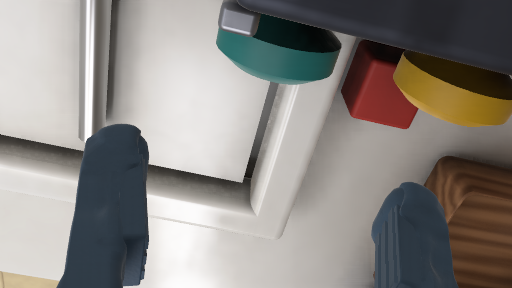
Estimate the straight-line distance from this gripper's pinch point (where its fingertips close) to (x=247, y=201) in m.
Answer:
0.247

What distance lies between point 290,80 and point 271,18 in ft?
0.107

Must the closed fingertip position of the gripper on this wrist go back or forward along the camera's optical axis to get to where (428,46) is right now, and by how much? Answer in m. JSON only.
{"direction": "forward", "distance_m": 0.028}

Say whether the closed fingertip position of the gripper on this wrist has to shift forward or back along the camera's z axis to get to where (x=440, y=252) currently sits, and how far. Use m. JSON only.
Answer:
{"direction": "back", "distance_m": 0.020}

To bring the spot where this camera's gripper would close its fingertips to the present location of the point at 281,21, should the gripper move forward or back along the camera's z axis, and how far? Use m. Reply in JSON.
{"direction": "forward", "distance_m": 0.081}

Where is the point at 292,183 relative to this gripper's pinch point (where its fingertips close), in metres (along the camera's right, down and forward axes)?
(0.028, 0.022, 0.222)

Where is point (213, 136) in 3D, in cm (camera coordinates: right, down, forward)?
(-3.6, -0.6, 34.5)

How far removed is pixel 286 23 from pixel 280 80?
2.9cm

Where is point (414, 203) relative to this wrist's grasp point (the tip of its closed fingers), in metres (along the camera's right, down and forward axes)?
(0.041, 0.005, -0.011)

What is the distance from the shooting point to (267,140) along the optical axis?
1.103 feet

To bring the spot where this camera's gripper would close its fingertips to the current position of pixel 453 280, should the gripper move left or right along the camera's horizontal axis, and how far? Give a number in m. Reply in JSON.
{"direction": "right", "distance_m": 0.044}

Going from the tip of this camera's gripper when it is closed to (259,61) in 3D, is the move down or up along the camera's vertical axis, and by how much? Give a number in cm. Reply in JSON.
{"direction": "up", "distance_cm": 5.3}

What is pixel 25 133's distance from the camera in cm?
34.6

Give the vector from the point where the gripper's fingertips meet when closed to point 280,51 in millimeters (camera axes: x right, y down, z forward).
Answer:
(9, -57, 76)

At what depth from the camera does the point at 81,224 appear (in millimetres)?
83

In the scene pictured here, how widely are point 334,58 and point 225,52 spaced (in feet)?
0.192

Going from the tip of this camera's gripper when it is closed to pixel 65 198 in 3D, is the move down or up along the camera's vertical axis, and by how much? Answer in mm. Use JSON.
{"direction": "down", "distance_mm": 37}

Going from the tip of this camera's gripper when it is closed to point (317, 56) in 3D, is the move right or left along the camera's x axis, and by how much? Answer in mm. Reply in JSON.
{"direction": "right", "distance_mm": 28}

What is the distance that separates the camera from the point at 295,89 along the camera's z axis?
0.984ft

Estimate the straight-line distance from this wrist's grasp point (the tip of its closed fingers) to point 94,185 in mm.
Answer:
50
